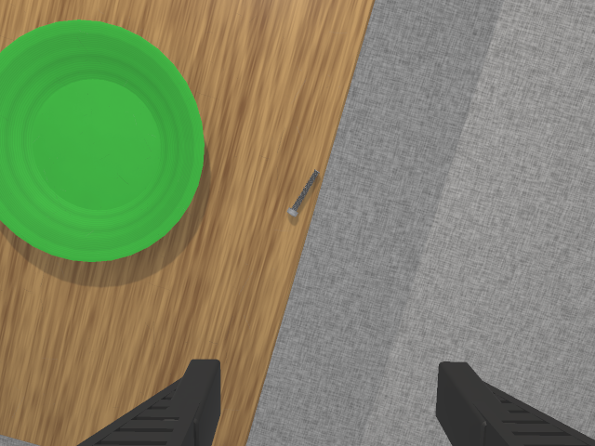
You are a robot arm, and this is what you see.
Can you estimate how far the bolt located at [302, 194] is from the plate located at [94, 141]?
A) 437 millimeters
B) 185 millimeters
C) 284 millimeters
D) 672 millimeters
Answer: B)
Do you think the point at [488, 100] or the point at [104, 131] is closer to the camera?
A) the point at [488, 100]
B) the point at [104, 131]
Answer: B)
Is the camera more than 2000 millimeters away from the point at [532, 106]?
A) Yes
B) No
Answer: B)
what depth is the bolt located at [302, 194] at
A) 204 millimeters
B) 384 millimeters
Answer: B)
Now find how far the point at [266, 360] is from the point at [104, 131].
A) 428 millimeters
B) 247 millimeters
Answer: B)
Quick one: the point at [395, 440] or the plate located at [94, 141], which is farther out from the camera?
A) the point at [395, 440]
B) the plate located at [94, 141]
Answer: A)
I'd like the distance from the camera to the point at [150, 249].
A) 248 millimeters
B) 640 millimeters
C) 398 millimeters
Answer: C)
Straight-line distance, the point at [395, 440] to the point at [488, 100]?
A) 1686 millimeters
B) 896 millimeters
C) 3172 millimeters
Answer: B)
